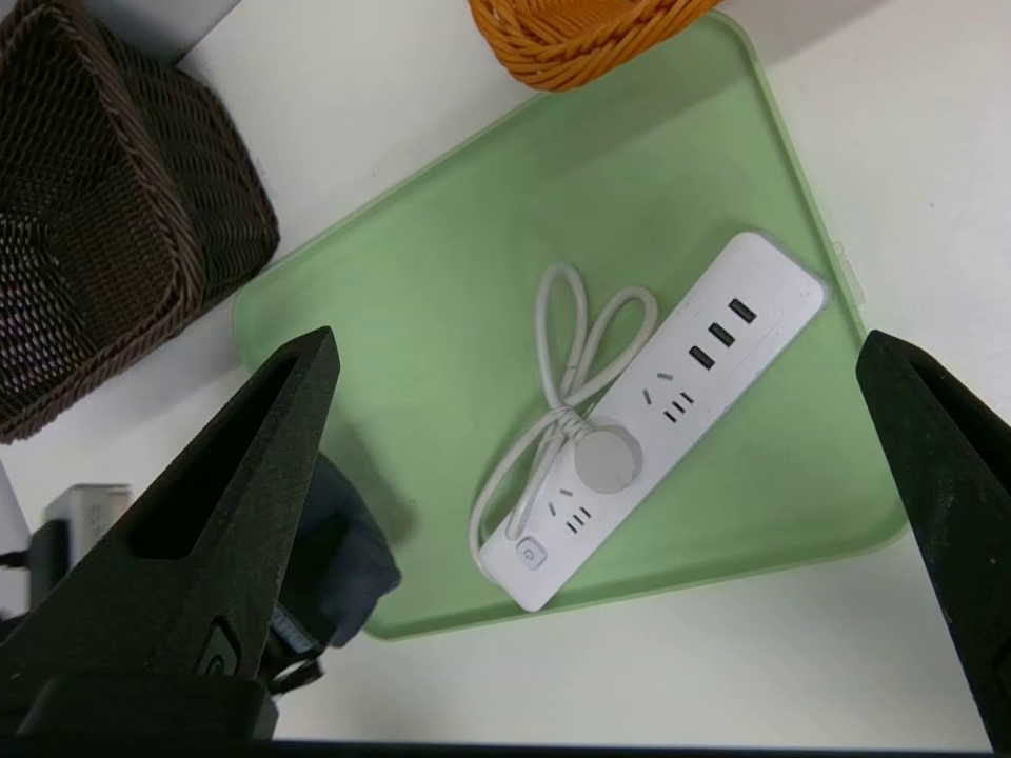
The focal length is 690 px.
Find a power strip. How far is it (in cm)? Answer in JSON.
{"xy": [753, 301], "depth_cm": 30.1}
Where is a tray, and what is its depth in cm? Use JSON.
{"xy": [636, 166], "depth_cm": 34.5}
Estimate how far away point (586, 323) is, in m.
0.365
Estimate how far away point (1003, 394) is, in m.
0.290
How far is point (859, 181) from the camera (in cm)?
30.3
